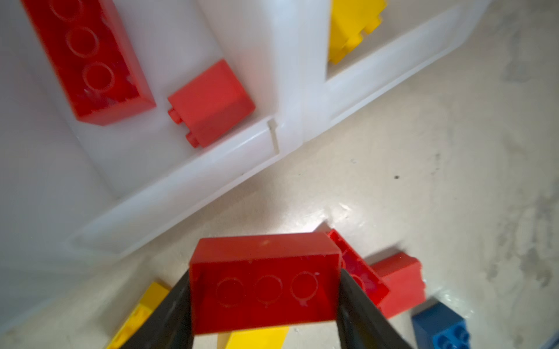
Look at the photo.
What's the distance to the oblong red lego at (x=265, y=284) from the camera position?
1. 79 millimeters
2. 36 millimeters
1
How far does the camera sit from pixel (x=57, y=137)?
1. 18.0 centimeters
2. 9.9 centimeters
2
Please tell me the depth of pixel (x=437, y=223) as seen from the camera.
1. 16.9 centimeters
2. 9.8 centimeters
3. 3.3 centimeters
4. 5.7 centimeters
1
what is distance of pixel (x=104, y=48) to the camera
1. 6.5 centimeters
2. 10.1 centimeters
2
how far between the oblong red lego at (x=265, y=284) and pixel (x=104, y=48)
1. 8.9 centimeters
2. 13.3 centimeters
2
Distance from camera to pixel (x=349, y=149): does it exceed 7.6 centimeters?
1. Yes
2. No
1
